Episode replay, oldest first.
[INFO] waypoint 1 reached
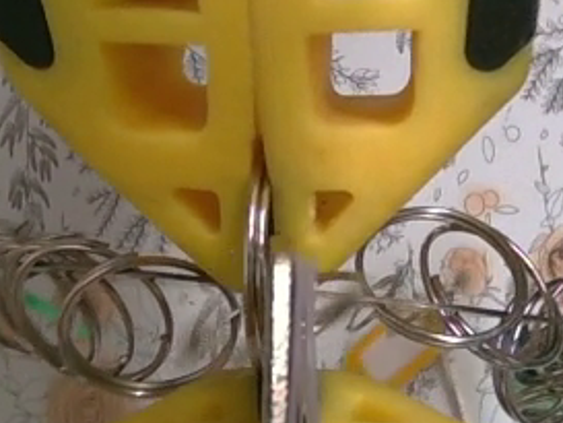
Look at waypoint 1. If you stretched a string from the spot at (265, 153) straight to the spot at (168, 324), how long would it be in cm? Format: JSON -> {"answer_cm": 26.3}
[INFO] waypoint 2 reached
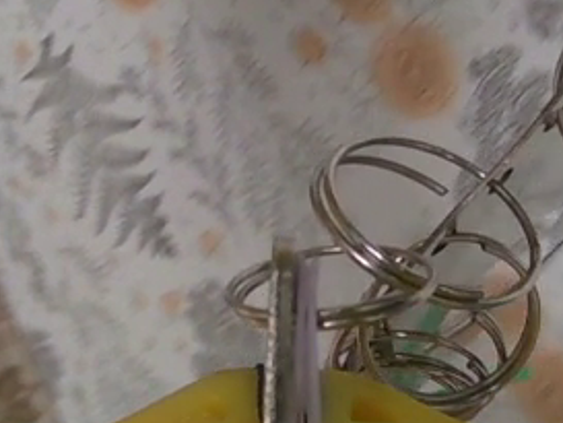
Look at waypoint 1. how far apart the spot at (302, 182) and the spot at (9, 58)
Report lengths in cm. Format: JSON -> {"answer_cm": 3.1}
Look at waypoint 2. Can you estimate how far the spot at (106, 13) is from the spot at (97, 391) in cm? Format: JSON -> {"answer_cm": 26.2}
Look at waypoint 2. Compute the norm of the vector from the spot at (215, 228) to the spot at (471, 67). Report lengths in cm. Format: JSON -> {"answer_cm": 17.8}
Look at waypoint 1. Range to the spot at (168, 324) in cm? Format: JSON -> {"answer_cm": 33.3}
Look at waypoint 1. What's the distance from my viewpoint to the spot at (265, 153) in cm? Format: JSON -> {"answer_cm": 8.0}
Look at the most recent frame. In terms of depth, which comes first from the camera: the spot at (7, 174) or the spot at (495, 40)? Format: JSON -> {"answer": "spot at (495, 40)"}
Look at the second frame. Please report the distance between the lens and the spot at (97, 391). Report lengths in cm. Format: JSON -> {"answer_cm": 56.1}
